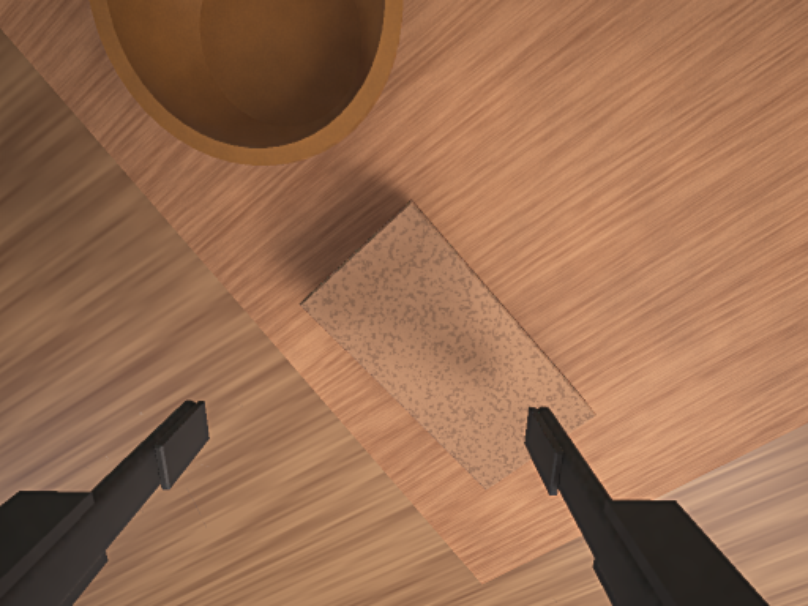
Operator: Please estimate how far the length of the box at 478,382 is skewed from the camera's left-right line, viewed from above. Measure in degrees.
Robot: 48 degrees.
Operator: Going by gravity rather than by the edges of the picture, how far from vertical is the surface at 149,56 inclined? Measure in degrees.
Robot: 13 degrees.
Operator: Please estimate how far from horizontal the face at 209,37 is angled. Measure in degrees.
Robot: 1 degree.
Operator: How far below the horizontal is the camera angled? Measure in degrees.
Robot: 74 degrees.
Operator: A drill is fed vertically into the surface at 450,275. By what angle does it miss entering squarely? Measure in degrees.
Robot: 0 degrees.
